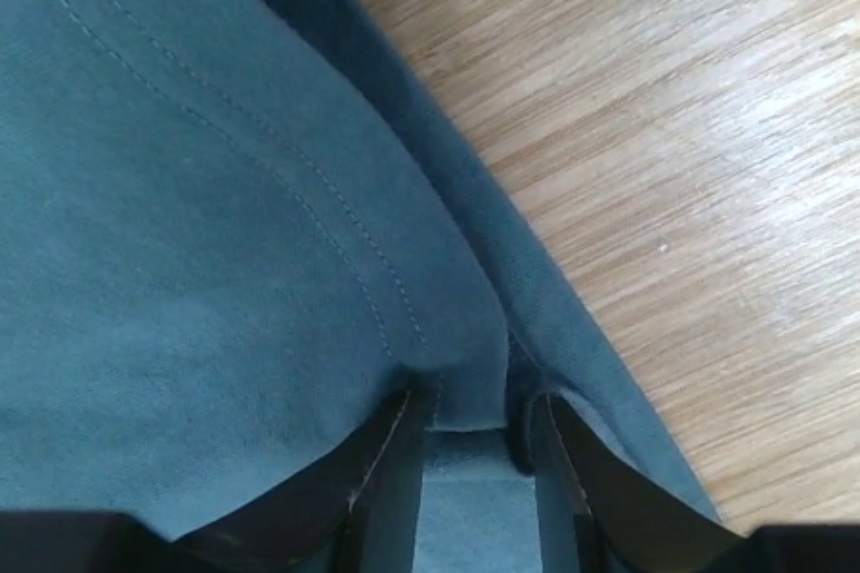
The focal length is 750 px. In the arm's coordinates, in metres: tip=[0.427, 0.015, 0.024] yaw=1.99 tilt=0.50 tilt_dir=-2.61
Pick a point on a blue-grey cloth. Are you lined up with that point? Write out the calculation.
Blue-grey cloth: at (182, 218)
Spot straight below the gripper: (475, 405)
Gap right in the picture ≈ -0.054 m
Gap up in the picture ≈ 0.038 m
Picture right, in the arm's axes = (cos(yaw), sin(yaw)) = (cos(1.99), sin(1.99)) = (-0.407, 0.913)
Picture up, in the arm's axes = (-sin(yaw), cos(yaw)) = (-0.913, -0.407)
Move = gap right × picture right + gap up × picture up = -0.054 × (-0.407, 0.913) + 0.038 × (-0.913, -0.407) = (-0.013, -0.065) m
Target = tip + move = (0.427, 0.015) + (-0.013, -0.065) = (0.414, -0.050) m
Length of the move = √((-0.013)² + (-0.065)²) = 0.066 m
Lined up (within 0.02 m)? 0.066 ≥ 0.02, so no
